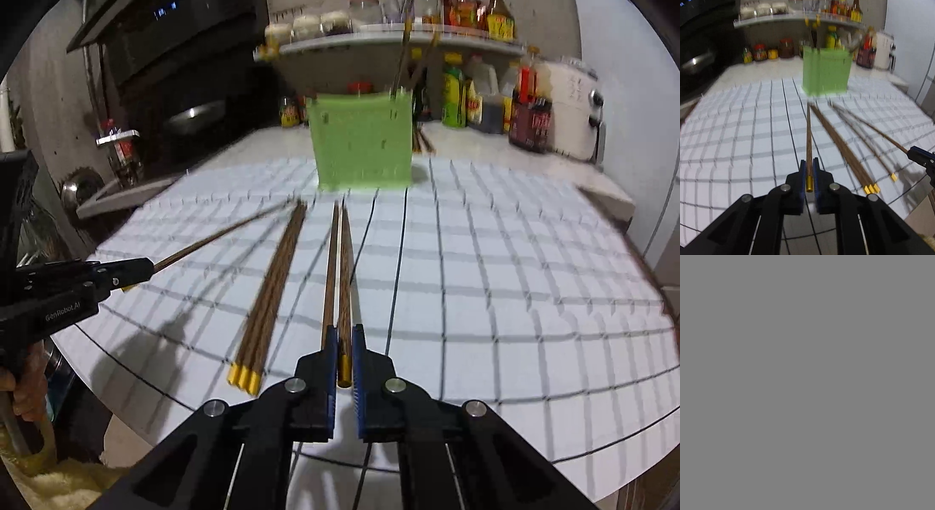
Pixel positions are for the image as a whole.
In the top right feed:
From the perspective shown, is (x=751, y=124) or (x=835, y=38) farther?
(x=835, y=38)

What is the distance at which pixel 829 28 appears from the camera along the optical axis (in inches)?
23.57

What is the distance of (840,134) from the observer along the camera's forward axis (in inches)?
9.68

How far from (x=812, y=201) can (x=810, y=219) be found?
0.087 feet

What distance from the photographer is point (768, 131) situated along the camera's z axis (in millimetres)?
244

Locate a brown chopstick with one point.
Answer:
[808,134]

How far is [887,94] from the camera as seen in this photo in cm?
41.1

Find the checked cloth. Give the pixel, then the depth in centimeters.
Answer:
(738, 138), 22.6 centimeters

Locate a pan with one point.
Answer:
(695, 62)

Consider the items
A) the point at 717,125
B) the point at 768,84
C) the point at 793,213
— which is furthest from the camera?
the point at 768,84

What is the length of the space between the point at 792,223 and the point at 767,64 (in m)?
0.726

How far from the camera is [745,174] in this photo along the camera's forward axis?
6.80 inches

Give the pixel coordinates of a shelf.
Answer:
(792,18)

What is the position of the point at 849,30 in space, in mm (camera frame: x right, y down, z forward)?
(283, -670, 625)

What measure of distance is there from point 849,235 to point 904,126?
362 millimetres

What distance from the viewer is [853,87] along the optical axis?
16.71 inches

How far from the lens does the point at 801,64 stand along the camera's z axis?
0.607 meters

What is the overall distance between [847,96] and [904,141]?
0.701ft

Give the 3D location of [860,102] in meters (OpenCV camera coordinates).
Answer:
(0.158, -0.074, 0.342)

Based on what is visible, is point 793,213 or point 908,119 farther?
point 908,119

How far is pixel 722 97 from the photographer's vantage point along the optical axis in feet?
1.144

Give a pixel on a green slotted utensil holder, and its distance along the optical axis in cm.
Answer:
[826, 71], 31.3 cm
